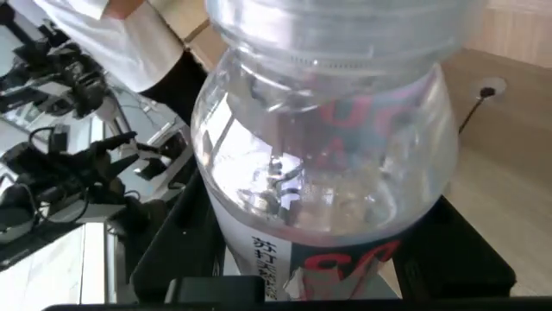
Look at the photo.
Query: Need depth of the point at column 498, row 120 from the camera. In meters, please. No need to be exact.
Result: 0.50m
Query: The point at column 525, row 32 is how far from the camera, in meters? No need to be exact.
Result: 0.47m
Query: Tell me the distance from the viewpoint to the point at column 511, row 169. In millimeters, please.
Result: 445mm
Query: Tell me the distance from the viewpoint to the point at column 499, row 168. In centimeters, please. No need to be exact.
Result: 46cm
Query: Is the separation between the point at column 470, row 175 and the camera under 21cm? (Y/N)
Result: N
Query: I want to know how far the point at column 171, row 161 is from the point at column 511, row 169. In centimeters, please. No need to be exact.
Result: 174cm
